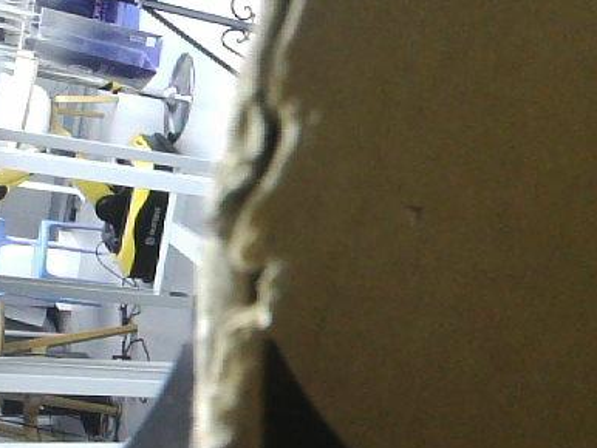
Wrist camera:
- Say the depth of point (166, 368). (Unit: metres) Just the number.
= 2.22
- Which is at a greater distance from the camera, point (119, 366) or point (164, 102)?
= point (164, 102)
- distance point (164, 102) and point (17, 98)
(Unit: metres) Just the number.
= 0.68
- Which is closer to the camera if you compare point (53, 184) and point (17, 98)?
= point (17, 98)
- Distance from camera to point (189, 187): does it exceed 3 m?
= no
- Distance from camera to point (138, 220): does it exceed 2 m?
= yes
